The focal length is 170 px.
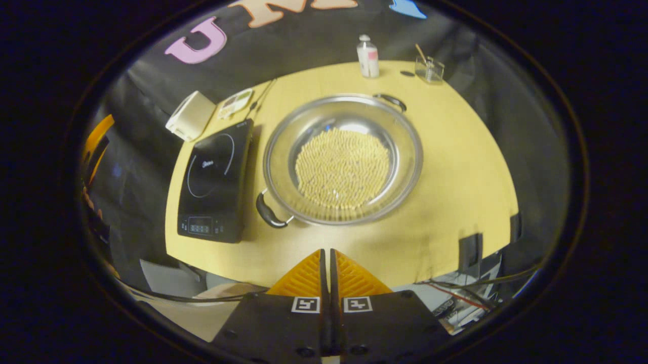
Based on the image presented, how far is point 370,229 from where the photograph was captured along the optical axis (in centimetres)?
26.6

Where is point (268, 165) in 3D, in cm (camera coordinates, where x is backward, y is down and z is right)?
(-28.4, -4.4, -10.4)

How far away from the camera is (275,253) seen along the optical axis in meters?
0.292

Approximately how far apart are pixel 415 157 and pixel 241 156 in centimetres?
35.3

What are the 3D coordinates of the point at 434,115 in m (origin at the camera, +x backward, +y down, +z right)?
(-0.310, -0.206, 0.283)

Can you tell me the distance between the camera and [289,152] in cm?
33.5

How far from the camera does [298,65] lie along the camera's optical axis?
0.473 metres

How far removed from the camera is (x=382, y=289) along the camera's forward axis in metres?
0.076

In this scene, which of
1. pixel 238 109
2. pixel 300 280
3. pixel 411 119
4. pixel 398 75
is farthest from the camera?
pixel 238 109

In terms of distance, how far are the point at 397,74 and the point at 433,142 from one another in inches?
13.67

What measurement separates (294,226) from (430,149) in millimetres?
336

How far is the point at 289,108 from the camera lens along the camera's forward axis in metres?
0.425

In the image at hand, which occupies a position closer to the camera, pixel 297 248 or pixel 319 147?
pixel 297 248

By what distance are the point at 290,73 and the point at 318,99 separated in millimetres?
415

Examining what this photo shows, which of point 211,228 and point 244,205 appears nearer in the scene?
point 211,228

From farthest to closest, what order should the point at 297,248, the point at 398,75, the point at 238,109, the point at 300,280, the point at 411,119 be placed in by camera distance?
the point at 238,109 > the point at 398,75 > the point at 411,119 > the point at 297,248 > the point at 300,280

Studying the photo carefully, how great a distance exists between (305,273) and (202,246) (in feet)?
1.447

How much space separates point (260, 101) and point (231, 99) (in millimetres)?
208

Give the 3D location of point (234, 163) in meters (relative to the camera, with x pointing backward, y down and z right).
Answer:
(-0.331, -0.061, -0.209)

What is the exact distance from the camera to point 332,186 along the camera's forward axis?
305 mm

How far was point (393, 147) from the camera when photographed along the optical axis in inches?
11.33

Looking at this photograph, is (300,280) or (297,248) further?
(297,248)

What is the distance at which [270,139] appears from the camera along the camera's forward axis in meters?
0.298
